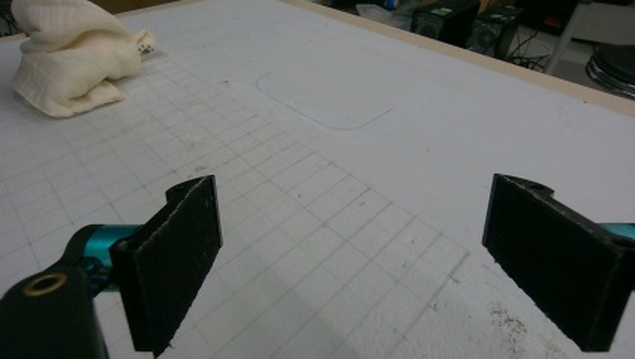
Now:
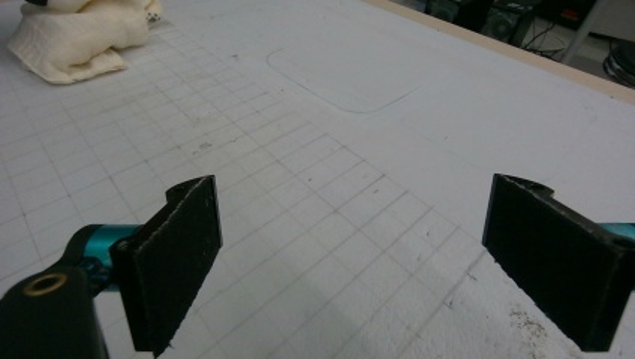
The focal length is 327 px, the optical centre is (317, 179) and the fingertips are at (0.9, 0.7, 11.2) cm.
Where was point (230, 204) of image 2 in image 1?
[225, 223]
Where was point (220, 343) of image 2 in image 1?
[218, 354]
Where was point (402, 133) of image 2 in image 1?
[386, 147]
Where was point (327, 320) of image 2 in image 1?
[318, 327]
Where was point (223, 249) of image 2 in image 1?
[220, 263]
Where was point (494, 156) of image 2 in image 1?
[475, 164]
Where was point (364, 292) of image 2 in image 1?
[353, 299]
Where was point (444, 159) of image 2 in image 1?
[426, 169]
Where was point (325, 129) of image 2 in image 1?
[313, 147]
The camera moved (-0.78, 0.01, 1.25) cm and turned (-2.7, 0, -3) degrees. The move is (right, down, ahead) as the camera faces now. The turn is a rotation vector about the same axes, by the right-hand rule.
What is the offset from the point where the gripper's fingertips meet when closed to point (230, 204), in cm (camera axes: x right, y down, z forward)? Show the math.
Same point in image 1: (225, 223)
Lens distortion: small
Without the rotation = (225, 223) rotated by (2.7, 0, 3) degrees = (224, 203)
Disparity in x = 224 - 230 = -6 px, too small to triangulate
Depth by eye ≈ 20.1 cm
Right of the camera = (x - centre x) · depth / focal length = (230 - 317) · 20.1 / 327 = -5.3 cm
Down from the camera = (y - centre y) · depth / focal length = (204 - 179) · 20.1 / 327 = 1.5 cm
Offset = (right, down, depth) - fingertips = (-5.3, 1.5, 20.1) - (0.9, 0.7, 11.2) = (-6.2, 0.8, 8.9) cm
Between the fingers? no
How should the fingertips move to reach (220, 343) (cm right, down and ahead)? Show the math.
Same point in image 1: (218, 354)
Lens distortion: small, but the parallax is too slight for a reliable depth
Depth by eye ≈ 14.5 cm
Right of the camera = (x - centre x) · depth / focal length = (220 - 317) · 14.5 / 327 = -4.3 cm
Down from the camera = (y - centre y) · depth / focal length = (343 - 179) · 14.5 / 327 = 7.3 cm
Offset = (right, down, depth) - fingertips = (-4.3, 7.3, 14.5) - (0.9, 0.7, 11.2) = (-5.2, 6.6, 3.3) cm
Between the fingers? no
